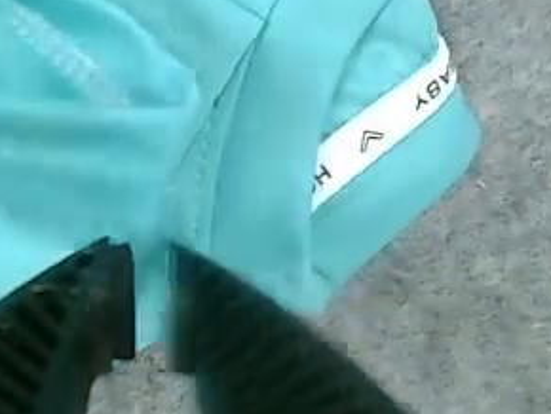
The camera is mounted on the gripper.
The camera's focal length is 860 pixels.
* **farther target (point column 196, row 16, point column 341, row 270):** Point column 341, row 270.
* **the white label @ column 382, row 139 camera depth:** 17.6 cm.
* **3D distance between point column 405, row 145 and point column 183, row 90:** 5.0 cm.
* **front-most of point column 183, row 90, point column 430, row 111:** Point column 183, row 90.
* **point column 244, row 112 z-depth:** 16.1 cm.
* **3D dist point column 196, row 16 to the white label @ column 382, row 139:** 4.6 cm.
